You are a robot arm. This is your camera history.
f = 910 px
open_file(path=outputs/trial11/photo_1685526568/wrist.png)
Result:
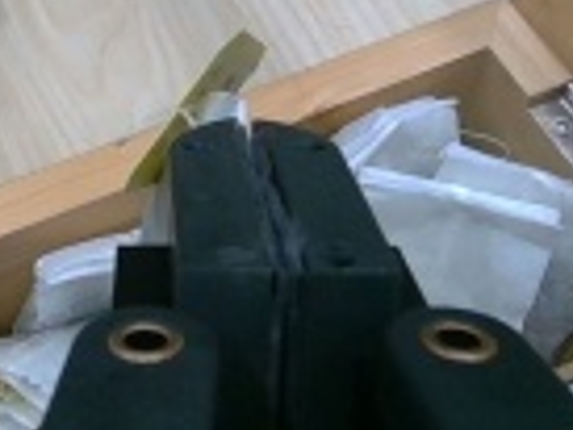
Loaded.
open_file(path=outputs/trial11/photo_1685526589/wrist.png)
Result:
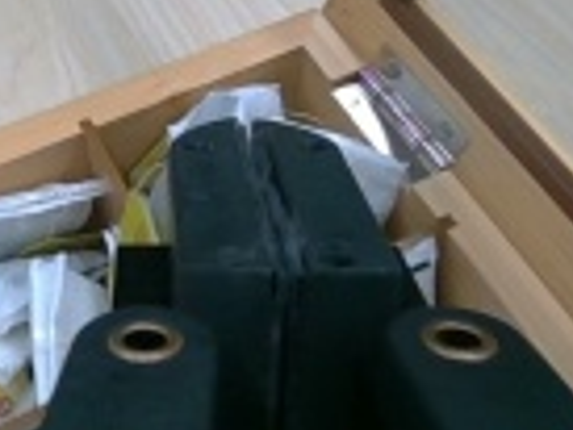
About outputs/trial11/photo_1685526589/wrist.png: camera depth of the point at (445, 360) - 74mm
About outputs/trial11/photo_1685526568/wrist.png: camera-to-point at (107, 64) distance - 291mm
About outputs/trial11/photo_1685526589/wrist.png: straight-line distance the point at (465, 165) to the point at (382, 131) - 25mm
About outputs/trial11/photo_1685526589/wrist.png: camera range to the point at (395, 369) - 74mm
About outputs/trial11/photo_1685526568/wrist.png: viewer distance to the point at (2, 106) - 282mm
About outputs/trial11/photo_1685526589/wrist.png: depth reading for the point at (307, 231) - 89mm
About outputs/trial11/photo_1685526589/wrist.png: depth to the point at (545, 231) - 228mm
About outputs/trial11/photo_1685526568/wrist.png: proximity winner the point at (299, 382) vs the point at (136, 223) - the point at (299, 382)
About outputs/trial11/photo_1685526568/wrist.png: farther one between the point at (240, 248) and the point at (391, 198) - the point at (391, 198)
